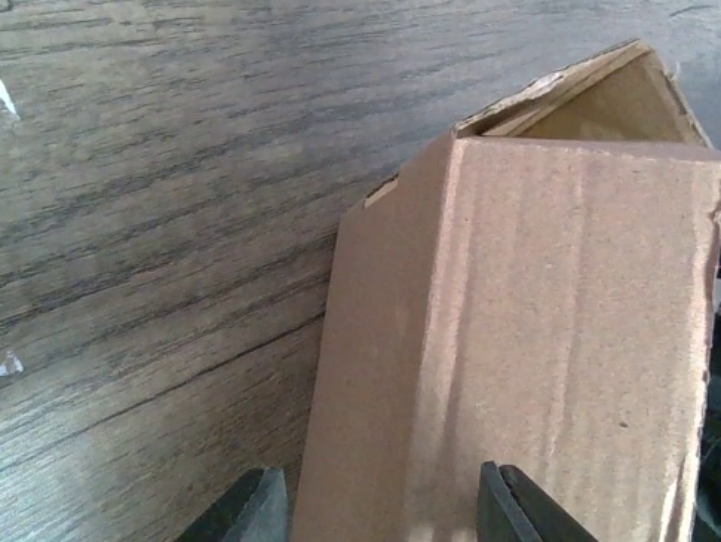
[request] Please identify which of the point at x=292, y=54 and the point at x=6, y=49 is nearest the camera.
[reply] Of the point at x=292, y=54 and the point at x=6, y=49, the camera is closer to the point at x=6, y=49.
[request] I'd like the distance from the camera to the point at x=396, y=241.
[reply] The scene depth at the point at x=396, y=241 is 5 inches.
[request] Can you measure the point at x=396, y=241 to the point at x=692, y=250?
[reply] The direct distance between the point at x=396, y=241 and the point at x=692, y=250 works out to 2 inches.
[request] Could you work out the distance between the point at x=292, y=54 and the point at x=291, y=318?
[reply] Going straight from the point at x=292, y=54 to the point at x=291, y=318 covers 3 inches.
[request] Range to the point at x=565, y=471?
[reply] The camera sees the point at x=565, y=471 at a depth of 4 inches.
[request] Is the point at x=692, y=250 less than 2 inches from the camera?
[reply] no
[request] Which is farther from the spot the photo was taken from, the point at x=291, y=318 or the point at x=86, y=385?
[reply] Of the point at x=291, y=318 and the point at x=86, y=385, the more remote from the camera is the point at x=291, y=318.
